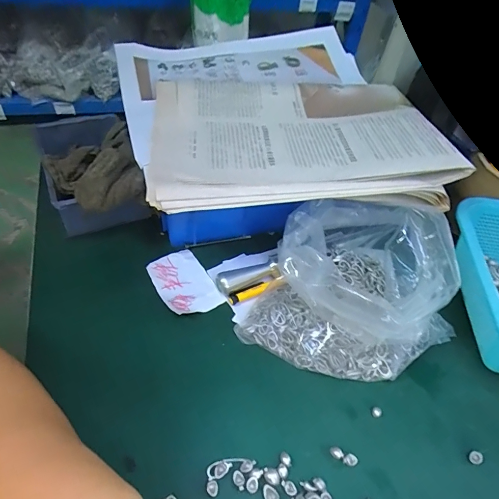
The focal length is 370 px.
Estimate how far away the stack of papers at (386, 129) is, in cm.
40.8
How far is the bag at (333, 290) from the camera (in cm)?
33.0
